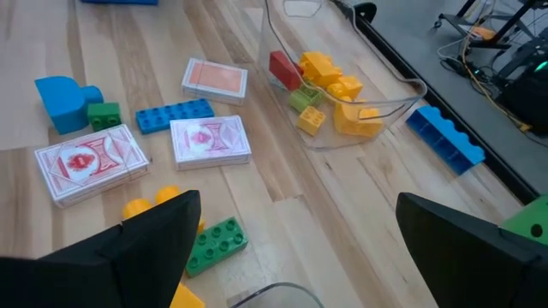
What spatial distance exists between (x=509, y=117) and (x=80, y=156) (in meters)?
3.093

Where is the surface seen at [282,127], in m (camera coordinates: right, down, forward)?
(0.013, -0.042, 0.419)

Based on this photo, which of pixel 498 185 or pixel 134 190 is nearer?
pixel 134 190

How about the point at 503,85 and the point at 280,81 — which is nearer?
the point at 280,81

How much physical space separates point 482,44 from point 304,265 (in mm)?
3614

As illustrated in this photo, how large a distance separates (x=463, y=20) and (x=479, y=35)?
24.7 centimetres

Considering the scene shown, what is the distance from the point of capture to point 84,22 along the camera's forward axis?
0.448m

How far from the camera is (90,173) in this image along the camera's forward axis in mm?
286

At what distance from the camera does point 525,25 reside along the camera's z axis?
299.4 centimetres

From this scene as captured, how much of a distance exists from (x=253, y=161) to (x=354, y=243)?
162 mm

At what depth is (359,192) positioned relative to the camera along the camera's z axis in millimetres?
382

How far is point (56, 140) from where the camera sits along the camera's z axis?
31.8cm

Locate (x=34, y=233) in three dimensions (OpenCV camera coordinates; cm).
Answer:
(-22.4, 7.4, 25.9)

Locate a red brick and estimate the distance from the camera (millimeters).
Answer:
(284, 69), 420 millimeters

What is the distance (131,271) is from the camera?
0.065 m

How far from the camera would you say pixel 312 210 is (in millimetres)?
347

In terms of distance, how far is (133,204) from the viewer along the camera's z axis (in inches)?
10.64

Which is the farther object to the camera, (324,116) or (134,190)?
(324,116)
